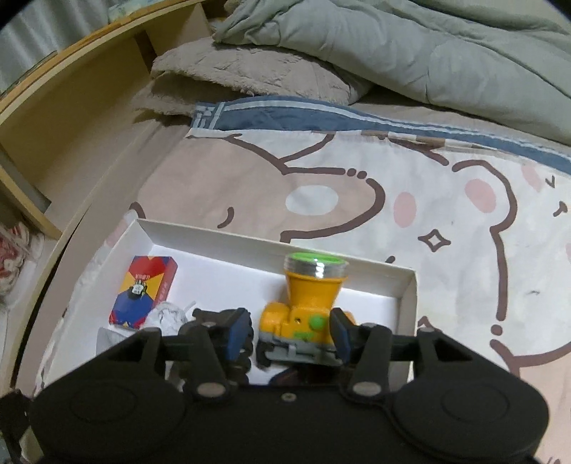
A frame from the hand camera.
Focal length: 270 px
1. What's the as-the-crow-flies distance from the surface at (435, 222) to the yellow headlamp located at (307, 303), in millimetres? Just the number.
197
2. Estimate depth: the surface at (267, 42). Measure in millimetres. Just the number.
371
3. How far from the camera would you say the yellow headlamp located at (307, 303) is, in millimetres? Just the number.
160
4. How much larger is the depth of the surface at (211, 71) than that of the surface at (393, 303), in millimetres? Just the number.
161
